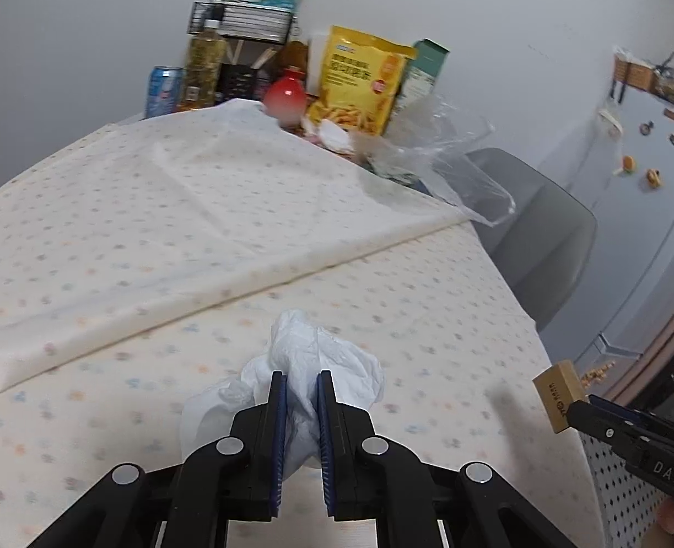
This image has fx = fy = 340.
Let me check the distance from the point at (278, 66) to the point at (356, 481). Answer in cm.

It's about 92.2 cm.

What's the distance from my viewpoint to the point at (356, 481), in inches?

Looks like 2.6 in.

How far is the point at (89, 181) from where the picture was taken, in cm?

That's 30.6 cm.

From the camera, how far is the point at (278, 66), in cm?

Estimated at 75.9 cm.

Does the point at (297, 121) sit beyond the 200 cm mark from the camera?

No.

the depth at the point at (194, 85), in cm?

Roughly 63.9 cm.

